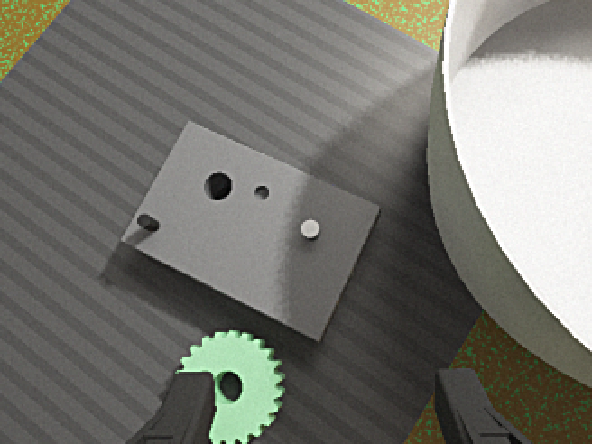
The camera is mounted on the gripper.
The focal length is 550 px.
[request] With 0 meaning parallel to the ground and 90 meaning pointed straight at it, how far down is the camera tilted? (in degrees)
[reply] 77°.
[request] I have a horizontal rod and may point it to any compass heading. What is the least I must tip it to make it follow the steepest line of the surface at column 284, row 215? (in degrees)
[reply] 0°.
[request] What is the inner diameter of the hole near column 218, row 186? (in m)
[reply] 0.01 meters.
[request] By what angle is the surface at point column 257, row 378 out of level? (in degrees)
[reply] 0°.
